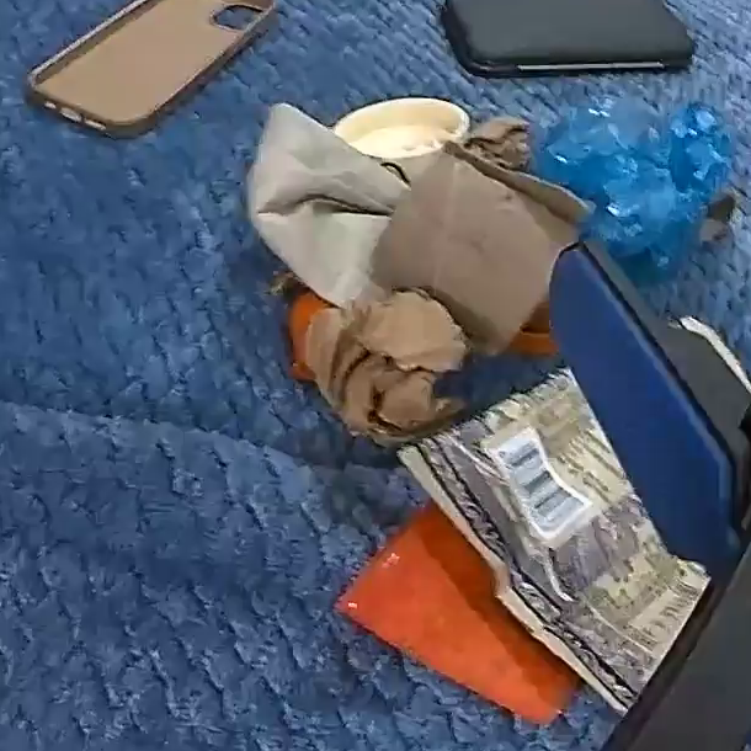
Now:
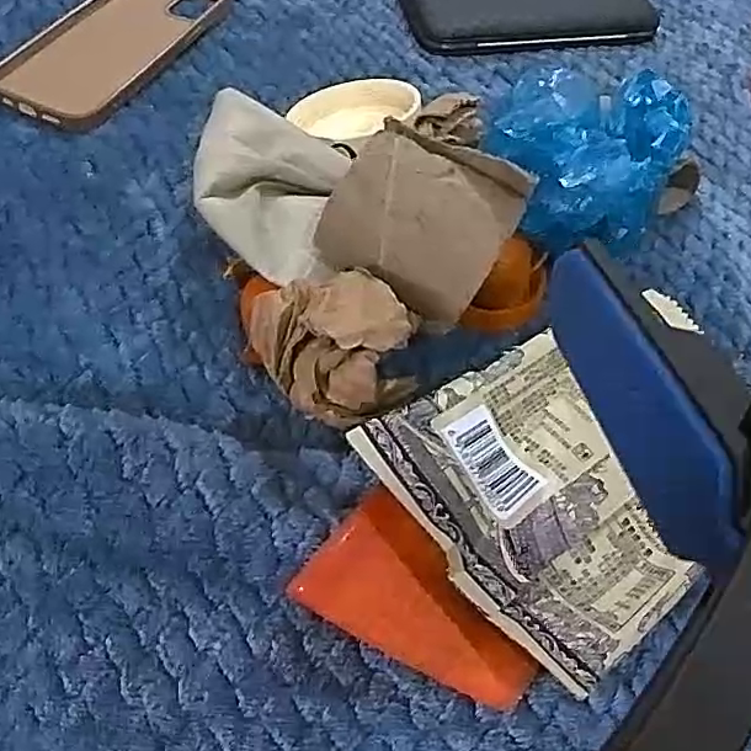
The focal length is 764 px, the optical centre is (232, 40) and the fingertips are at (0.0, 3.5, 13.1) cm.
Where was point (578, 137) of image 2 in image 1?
[627, 166]
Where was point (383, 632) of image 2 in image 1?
[430, 647]
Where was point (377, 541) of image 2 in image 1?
[427, 558]
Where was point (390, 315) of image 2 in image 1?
[448, 337]
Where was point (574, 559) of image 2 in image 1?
[613, 578]
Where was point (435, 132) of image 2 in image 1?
[485, 155]
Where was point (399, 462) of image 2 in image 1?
[451, 481]
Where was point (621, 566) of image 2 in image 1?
[656, 586]
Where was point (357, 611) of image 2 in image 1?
[405, 626]
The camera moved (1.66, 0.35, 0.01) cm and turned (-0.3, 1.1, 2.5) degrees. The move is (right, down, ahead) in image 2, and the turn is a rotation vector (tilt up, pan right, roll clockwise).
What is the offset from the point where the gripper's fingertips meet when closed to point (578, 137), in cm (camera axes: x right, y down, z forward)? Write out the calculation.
Same point in image 1: (627, 166)
Lens distortion: too large to triangulate
Estimated depth ≈ 24.2 cm
Right of the camera ≈ 11.9 cm
Down from the camera ≈ 3.3 cm
Offset = (right, down, depth) - fingertips = (11.9, 3.3, 24.2) - (0.0, 3.5, 13.1) = (11.9, -0.2, 11.1) cm
Would closing now pinch that exact spot? no
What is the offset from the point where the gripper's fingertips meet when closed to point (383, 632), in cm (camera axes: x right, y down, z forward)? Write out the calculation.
Same point in image 1: (430, 647)
Lens distortion: too large to triangulate
Estimated depth ≈ 14.6 cm
Right of the camera ≈ 3.8 cm
Down from the camera ≈ 14.9 cm
Offset = (right, down, depth) - fingertips = (3.8, 14.9, 14.6) - (0.0, 3.5, 13.1) = (3.8, 11.4, 1.5) cm
Would closing now pinch that exact spot? no
